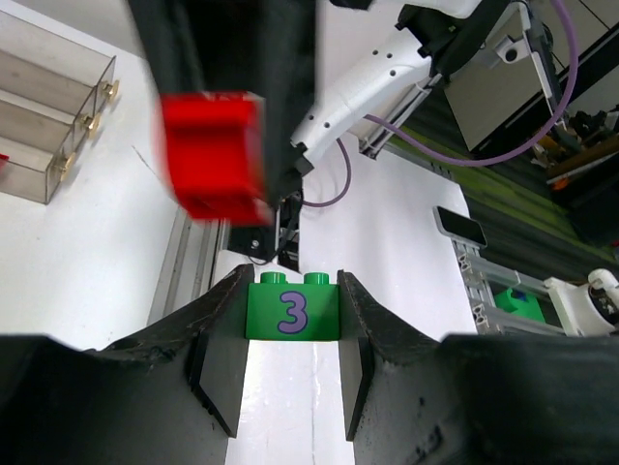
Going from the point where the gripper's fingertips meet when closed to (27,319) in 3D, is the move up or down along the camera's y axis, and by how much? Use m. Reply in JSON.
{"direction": "down", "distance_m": 0.066}

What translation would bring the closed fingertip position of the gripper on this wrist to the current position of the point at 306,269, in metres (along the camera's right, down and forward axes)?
(0.001, 0.036, 0.444)

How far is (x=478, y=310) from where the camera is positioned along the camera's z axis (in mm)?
750

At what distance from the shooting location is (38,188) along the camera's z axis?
421 mm

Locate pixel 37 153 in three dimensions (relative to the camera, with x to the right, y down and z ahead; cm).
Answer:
(-33.4, -10.1, 46.1)

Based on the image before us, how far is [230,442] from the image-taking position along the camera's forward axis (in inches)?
15.30

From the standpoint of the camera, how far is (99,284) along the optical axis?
42.8 cm

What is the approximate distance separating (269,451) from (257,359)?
102 millimetres

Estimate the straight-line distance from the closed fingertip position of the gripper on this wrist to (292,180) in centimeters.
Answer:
36.1

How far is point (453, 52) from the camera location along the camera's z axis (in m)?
0.45

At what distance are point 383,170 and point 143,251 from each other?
0.57 meters

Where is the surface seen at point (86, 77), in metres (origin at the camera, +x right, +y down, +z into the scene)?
(-0.335, -0.239, 0.565)

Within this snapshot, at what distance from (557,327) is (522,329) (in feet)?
0.46

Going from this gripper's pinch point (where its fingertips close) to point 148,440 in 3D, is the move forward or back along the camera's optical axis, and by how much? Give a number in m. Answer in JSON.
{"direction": "back", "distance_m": 0.090}

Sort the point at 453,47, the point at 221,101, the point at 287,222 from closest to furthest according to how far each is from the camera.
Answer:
the point at 221,101 → the point at 453,47 → the point at 287,222

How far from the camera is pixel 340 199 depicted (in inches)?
28.76

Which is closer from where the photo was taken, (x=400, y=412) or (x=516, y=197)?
(x=400, y=412)

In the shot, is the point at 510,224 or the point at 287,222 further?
the point at 510,224

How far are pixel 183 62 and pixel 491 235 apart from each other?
10.457ft

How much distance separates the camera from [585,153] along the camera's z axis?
3.89 meters

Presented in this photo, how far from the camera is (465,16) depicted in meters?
0.41

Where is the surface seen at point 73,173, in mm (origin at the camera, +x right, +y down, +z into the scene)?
(-303, -80, 484)

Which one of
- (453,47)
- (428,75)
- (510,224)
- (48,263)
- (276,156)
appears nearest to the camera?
(276,156)

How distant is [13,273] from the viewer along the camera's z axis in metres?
0.39

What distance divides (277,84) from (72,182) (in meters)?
0.44

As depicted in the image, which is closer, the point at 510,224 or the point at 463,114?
the point at 510,224

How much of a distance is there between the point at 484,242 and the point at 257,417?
69.6 cm
